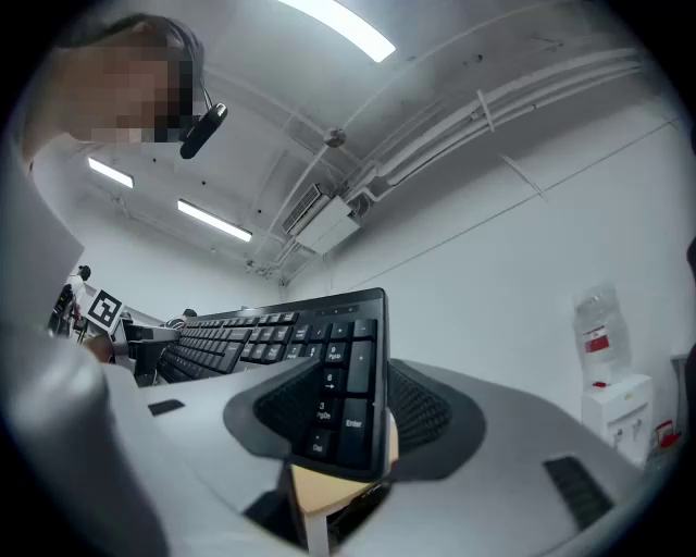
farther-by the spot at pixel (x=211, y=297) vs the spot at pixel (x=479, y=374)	164.4cm
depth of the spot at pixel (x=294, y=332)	11.6cm
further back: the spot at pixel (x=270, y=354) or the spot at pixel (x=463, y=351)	the spot at pixel (x=463, y=351)
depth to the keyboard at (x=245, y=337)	12.7cm
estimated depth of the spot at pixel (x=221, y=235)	215.8cm
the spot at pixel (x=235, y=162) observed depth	132.5cm
